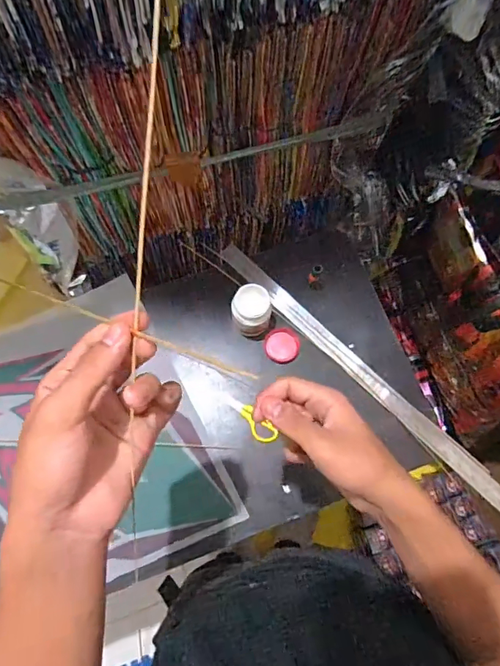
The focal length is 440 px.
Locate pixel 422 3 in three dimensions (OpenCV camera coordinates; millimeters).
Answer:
(194, -371, 497)

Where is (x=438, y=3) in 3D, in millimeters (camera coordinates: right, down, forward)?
(214, -374, 502)

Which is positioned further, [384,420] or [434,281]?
[434,281]

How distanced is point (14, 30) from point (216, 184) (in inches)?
13.64

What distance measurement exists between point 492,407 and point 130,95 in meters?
0.759

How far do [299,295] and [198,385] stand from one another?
8.38 inches

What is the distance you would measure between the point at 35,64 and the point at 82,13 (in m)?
0.067

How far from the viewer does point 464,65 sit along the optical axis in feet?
2.241

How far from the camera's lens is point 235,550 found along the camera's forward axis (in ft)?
1.960

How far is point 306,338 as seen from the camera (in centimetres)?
68.1

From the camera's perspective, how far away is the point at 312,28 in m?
0.484

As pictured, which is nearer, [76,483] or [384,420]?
[76,483]

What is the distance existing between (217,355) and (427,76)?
0.587 meters

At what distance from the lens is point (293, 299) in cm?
70.2

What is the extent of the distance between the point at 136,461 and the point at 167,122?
0.435 m

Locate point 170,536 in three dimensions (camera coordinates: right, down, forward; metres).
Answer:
(-0.109, 0.278, 0.602)

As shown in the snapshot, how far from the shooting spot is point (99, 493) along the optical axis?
269 millimetres

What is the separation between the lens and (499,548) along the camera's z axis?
3.434 feet

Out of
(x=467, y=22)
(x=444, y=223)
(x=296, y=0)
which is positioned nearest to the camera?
(x=296, y=0)

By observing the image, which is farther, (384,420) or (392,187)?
(392,187)

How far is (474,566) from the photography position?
33.4 cm

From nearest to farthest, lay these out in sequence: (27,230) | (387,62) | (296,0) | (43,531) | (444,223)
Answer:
(43,531)
(296,0)
(387,62)
(27,230)
(444,223)

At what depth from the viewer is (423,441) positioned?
64.5cm
